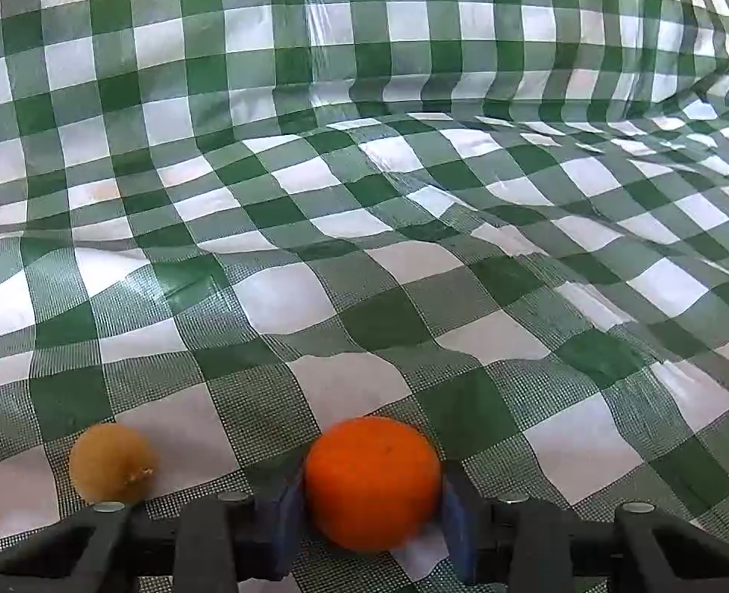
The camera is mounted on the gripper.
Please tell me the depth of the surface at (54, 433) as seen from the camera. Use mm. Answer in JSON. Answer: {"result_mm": 163}
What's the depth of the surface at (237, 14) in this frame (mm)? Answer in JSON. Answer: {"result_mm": 348}
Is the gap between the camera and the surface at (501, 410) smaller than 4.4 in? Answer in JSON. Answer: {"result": false}
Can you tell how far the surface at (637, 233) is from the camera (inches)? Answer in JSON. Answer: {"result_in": 12.4}
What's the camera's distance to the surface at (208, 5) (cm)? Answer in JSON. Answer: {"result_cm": 33.9}
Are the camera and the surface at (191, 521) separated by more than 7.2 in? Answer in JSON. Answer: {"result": false}
